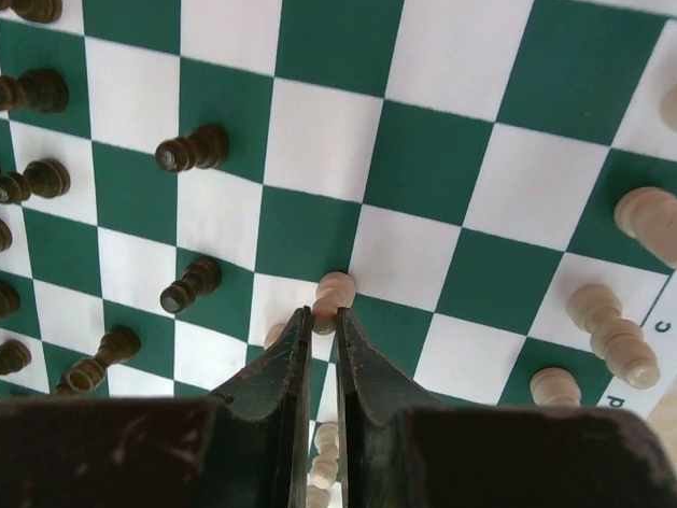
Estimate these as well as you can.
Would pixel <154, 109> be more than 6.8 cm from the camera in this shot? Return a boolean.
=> true
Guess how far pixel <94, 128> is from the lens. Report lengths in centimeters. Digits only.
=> 16.4
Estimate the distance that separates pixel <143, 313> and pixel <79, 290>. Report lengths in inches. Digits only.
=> 1.3
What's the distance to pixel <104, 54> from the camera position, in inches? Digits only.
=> 6.0
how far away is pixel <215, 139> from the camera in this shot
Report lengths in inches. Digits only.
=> 5.9
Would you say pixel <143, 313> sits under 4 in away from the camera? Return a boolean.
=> false
